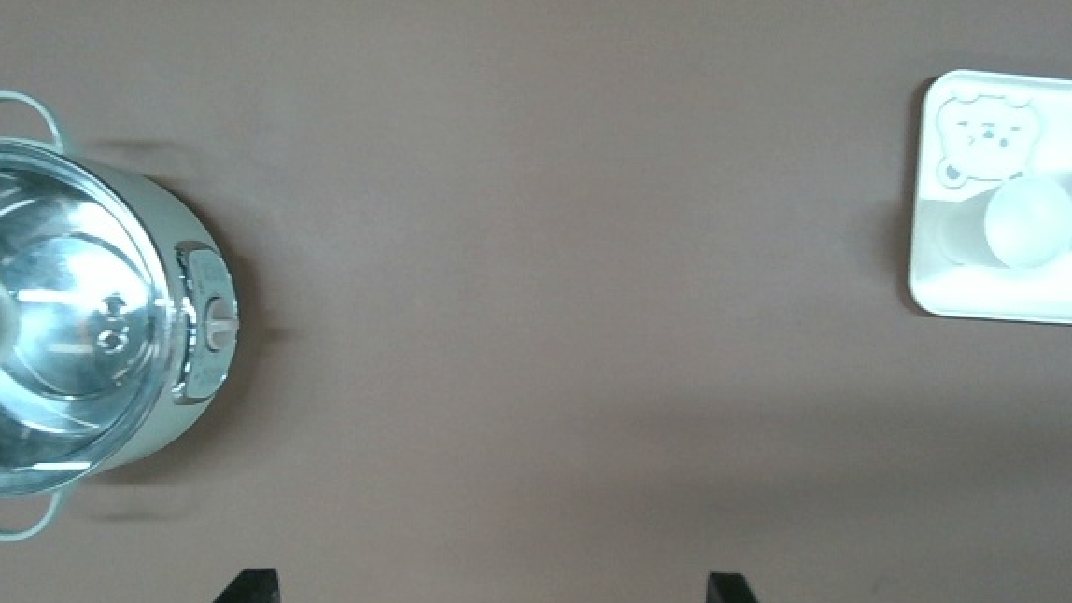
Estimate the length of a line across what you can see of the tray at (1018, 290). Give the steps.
Physical size ~ 22.2 cm
Edge pixels: (1017, 320), (1033, 78)
Size in pixels = sqrt((1033 - 1017)**2 + (320 - 78)**2) = 243 px
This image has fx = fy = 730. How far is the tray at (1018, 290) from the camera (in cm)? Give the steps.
Distance = focal length * physical size / size in pixels = 730 * 22.2 / 243 = 66.7 cm
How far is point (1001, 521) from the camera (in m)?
0.681
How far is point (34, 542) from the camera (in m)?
0.622
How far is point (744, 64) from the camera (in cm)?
64.4
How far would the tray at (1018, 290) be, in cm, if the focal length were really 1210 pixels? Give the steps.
Distance = focal length * physical size / size in pixels = 1210 * 22.2 / 243 = 110.5 cm
